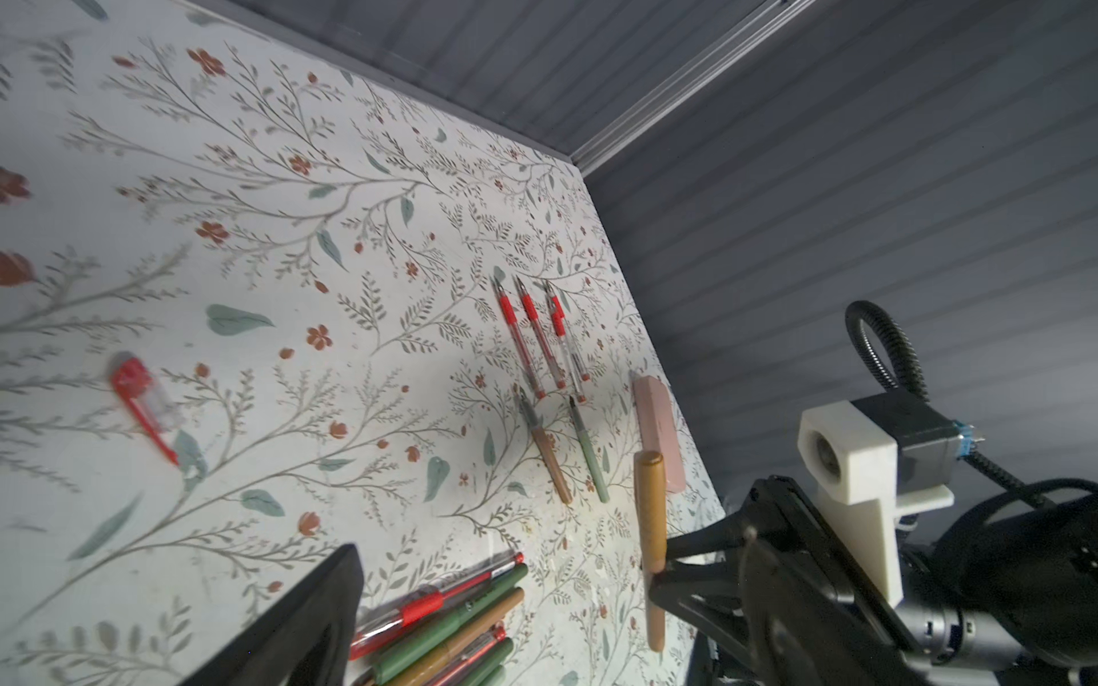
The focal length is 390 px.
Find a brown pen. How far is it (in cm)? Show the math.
Location: (539, 434)
Edges: (520, 391), (570, 503)
Apparent span = √((570 - 520)² + (503 - 391)²) = 123 px
Physical span ≈ 11.9 cm
Depth = focal length × physical span / apparent span = 390 × 11.9 / 123 = 37.7 cm
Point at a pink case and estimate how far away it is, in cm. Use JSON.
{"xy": [649, 391], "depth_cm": 60.3}
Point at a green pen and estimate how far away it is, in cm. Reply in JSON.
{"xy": [577, 420], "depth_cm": 45.9}
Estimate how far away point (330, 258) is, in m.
0.287
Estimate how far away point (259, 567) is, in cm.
19.8
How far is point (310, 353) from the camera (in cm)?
25.3
